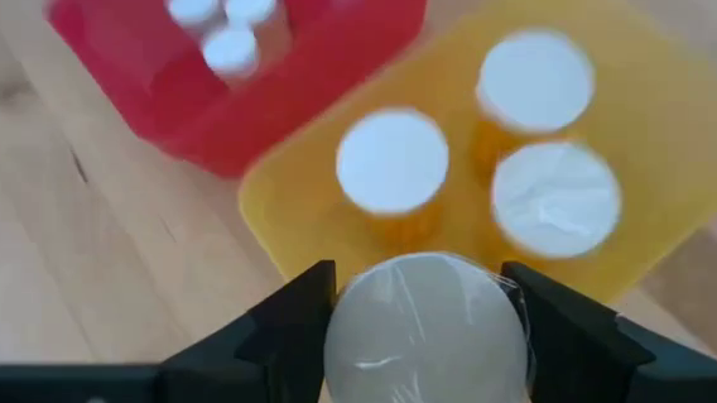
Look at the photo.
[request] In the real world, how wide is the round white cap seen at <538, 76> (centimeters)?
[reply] 4.5 cm
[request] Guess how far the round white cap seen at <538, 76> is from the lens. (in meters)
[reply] 0.168 m
